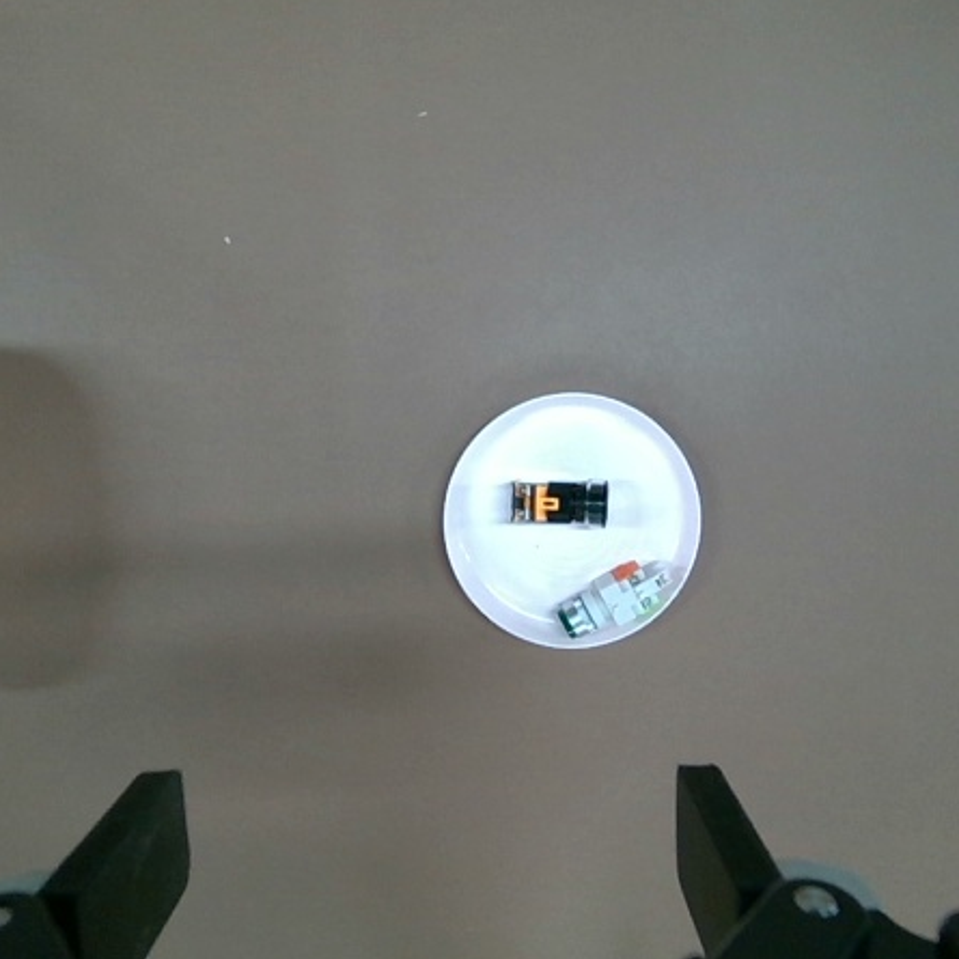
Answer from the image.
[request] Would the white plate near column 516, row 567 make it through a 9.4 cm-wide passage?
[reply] nope
